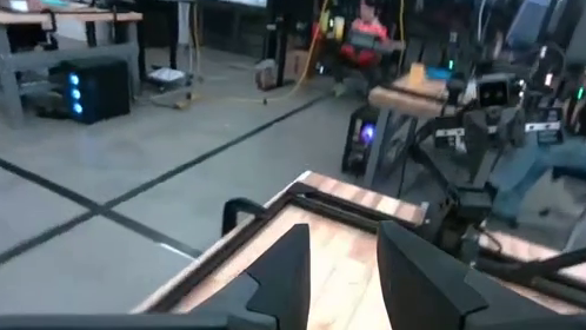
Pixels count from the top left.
Tell me how far into the scene the surface at (x=252, y=159) sits, measured from the camera. Use metres. Reply in plain English. The distance between the lens and the surface at (x=252, y=159) is 3.16 m.
In this image, is the surface at (x=25, y=85) over 7.7 m away from the camera? Reply YES or NO. NO
Tell me the distance from the camera to the surface at (x=377, y=100). Use metres. Reply in plain English. The surface at (x=377, y=100) sits 2.06 m from the camera.
i need the depth for the surface at (x=381, y=258)
Use metres. Reply in plain English. The surface at (x=381, y=258) has a depth from the camera of 0.10 m.
Pick the farther one: the surface at (x=539, y=235) or the surface at (x=433, y=261). Reply in plain English. Given the surface at (x=539, y=235) and the surface at (x=433, y=261), the farther one from the lens is the surface at (x=539, y=235).
Let me know the depth of the surface at (x=259, y=11). Use metres. Reply in plain English. By my estimate, the surface at (x=259, y=11) is 5.11 m from the camera.
how far is it the surface at (x=433, y=261) to the surface at (x=539, y=235)
Use metres. Reply in plain English. From the surface at (x=433, y=261) to the surface at (x=539, y=235) it is 2.44 m.
How much distance lies between the surface at (x=252, y=159) and the surface at (x=259, y=11), point to point (metres)? Reply in plain English. The Euclidean distance from the surface at (x=252, y=159) to the surface at (x=259, y=11) measures 2.80 m.
